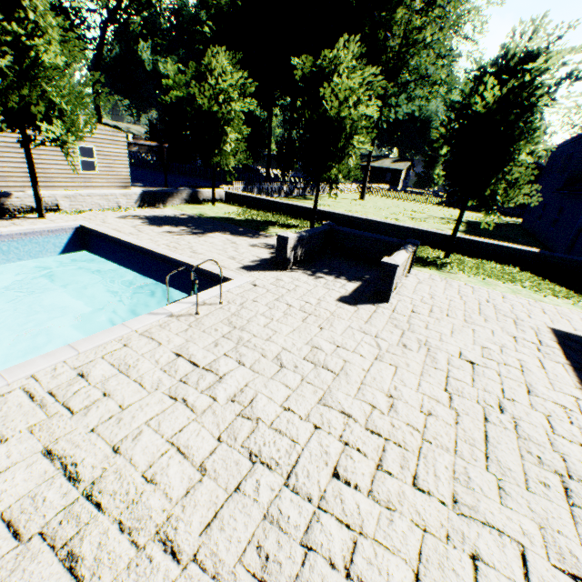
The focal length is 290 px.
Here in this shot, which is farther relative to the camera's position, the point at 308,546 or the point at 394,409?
the point at 394,409

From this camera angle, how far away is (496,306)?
8.15 meters

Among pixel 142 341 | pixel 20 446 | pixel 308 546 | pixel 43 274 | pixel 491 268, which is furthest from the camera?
pixel 491 268

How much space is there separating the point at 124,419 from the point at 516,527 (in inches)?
169

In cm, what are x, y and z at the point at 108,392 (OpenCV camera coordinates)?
(-238, 132, 380)

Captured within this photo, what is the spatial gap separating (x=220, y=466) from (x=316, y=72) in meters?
15.0

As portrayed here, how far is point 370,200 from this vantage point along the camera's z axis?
35.2 m

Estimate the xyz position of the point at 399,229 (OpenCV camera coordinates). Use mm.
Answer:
(5575, -3149, 14930)

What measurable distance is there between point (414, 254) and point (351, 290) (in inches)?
128

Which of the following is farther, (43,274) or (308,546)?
(43,274)

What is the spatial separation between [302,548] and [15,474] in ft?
9.11

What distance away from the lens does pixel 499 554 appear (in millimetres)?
2629

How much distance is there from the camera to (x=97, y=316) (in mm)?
9977

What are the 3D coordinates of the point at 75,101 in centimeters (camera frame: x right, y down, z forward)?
(-714, -627, 962)

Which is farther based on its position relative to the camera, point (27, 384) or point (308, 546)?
point (27, 384)

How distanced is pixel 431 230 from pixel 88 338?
1440 centimetres

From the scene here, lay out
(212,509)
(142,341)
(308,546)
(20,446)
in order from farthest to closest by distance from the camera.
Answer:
1. (142,341)
2. (20,446)
3. (212,509)
4. (308,546)

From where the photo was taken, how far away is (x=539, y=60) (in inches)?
348

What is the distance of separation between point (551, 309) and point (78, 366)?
37.6ft

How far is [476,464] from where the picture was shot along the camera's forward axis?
3.46m

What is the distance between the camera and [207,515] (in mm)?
2645

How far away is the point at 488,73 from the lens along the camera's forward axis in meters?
10.0

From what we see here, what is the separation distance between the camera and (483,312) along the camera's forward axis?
7.68 metres
